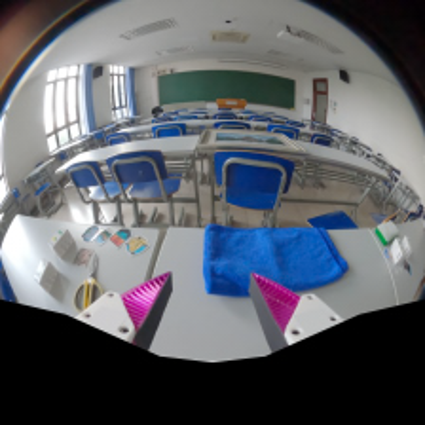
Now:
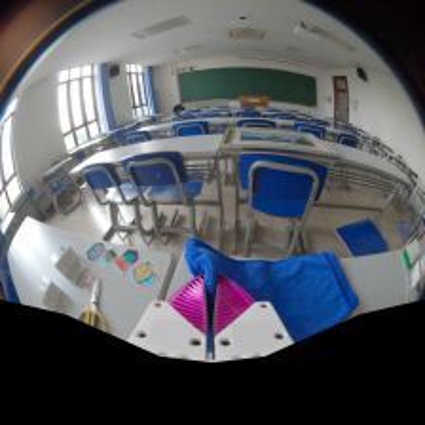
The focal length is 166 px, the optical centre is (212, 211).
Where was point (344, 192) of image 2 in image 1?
[318, 189]
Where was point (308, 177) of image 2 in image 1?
[276, 171]
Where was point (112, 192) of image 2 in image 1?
[95, 191]
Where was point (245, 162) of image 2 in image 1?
[219, 158]
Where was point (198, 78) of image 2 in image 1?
[177, 81]
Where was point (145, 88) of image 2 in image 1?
[125, 89]
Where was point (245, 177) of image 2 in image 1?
[219, 172]
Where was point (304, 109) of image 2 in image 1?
[281, 111]
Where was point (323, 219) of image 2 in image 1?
[297, 214]
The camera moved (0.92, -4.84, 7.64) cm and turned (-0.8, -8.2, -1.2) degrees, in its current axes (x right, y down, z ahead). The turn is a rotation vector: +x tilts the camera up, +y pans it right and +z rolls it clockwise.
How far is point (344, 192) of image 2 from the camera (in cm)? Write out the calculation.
Match in image 1: (318, 189)
Lens distortion: too large to triangulate
Estimated depth ≈ 173.6 cm
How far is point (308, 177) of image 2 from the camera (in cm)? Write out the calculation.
Match in image 1: (276, 171)
Lens distortion: too large to triangulate
Estimated depth ≈ 57.5 cm
